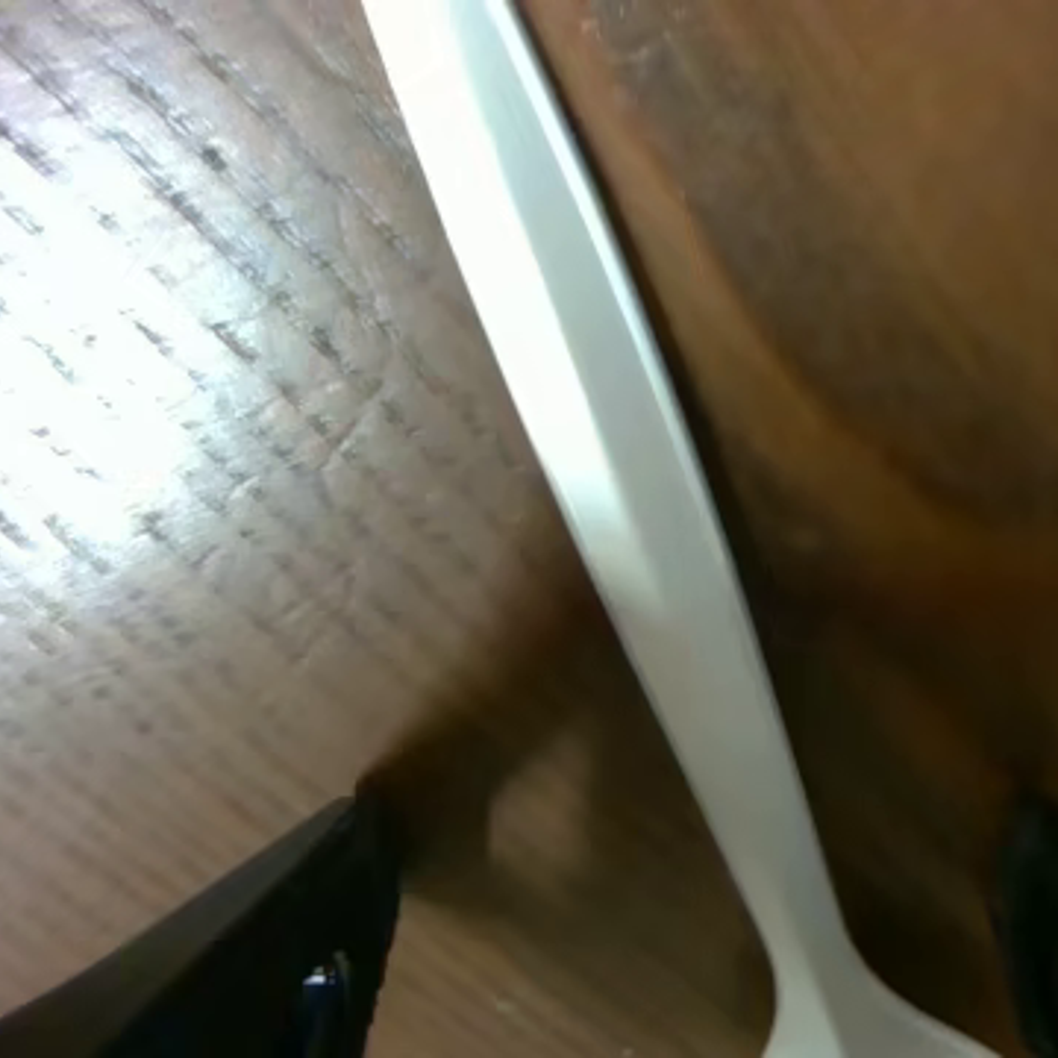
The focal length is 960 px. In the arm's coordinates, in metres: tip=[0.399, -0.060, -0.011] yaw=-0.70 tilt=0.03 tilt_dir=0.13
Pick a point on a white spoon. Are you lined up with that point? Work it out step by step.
White spoon: at (512, 189)
Going straight down, the gripper lands at: (673, 846)
Gap right in the picture ≈ -0.012 m
Gap up in the picture ≈ 0.064 m
Picture right, in the arm's axes = (cos(yaw), sin(yaw)) = (cos(-0.70), sin(-0.70)) = (0.765, -0.644)
Picture up, in the arm's axes = (-sin(yaw), cos(yaw)) = (0.644, 0.765)
Move = gap right × picture right + gap up × picture up = -0.012 × (0.765, -0.644) + 0.064 × (0.644, 0.765) = (0.032, 0.057) m
Goal = tip + move = (0.399, -0.060) + (0.032, 0.057) = (0.431, -0.003) m
Length of the move = √(0.032² + 0.057²) = 0.065 m
Lined up (within 0.02 m)? 0.065 ≥ 0.02, so no
